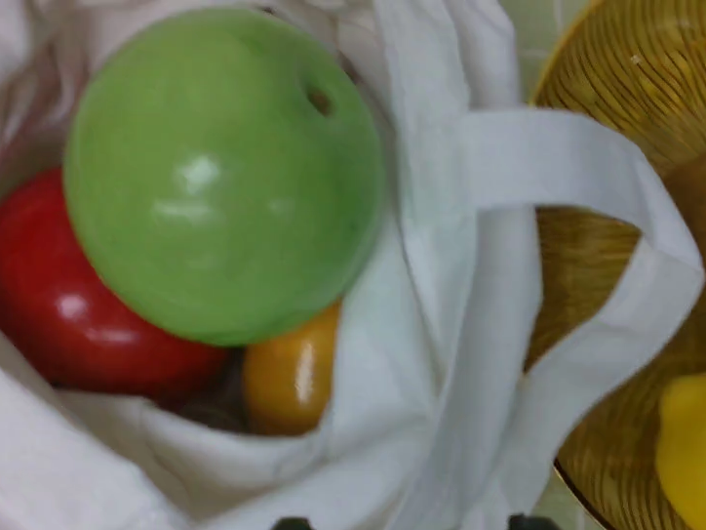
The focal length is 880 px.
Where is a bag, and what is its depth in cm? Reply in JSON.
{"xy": [106, 499], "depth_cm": 20.2}
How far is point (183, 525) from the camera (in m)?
0.202
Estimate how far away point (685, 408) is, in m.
0.301
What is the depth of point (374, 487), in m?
0.216
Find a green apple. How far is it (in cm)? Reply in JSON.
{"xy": [227, 172], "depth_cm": 20.1}
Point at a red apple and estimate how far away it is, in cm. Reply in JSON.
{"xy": [94, 347], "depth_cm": 24.2}
